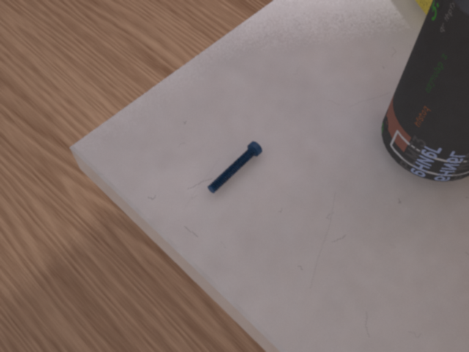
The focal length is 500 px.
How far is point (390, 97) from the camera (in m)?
0.34
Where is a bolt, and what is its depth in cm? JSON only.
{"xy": [236, 166], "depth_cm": 30.6}
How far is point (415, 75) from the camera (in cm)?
26.3
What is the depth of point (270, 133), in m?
0.33
